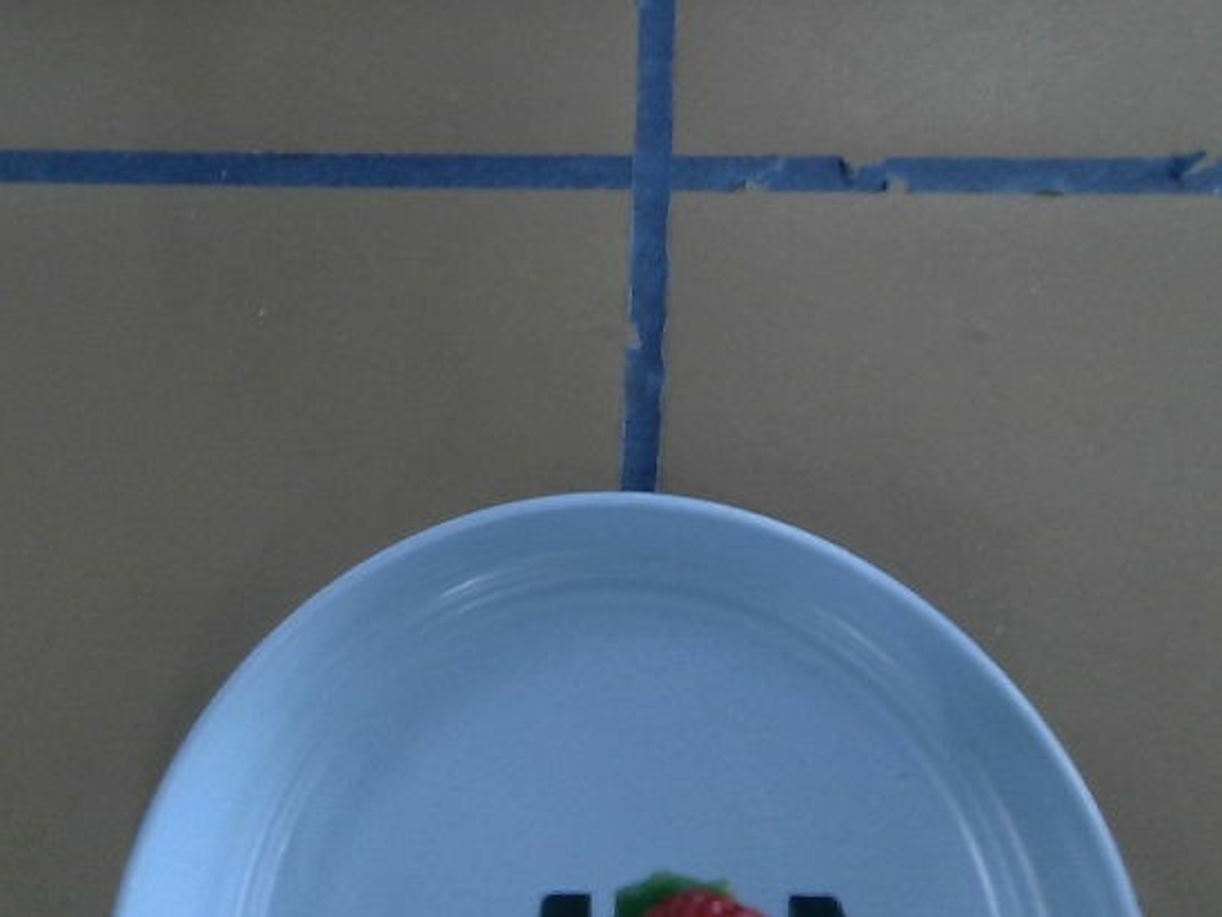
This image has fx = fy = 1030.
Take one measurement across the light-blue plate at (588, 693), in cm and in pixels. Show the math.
Actual size ≈ 16.9 cm
Edges: (203, 715), (1036, 715)
Apparent size = 1036 − 203 = 833 px
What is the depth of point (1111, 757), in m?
0.22
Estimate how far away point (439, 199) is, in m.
0.27
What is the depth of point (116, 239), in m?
0.27
